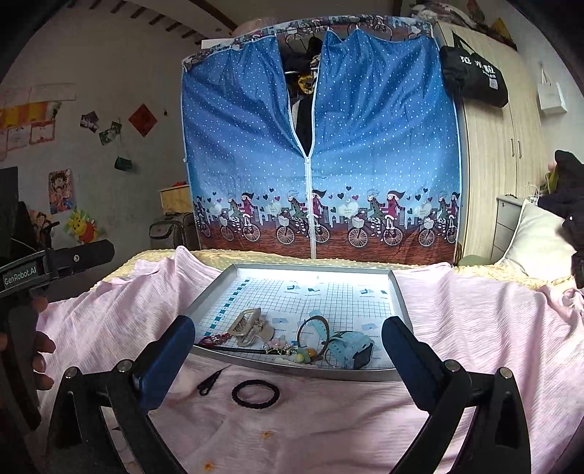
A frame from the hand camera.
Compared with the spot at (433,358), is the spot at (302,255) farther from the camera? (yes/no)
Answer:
Yes
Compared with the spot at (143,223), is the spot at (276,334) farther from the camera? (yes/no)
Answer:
No
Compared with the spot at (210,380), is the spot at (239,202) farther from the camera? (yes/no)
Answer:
Yes
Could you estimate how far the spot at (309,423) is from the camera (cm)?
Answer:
About 18.5 centimetres
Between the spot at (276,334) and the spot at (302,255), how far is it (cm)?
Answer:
About 85.0 centimetres
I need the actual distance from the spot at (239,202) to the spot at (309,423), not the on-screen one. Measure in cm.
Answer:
About 111.8 centimetres
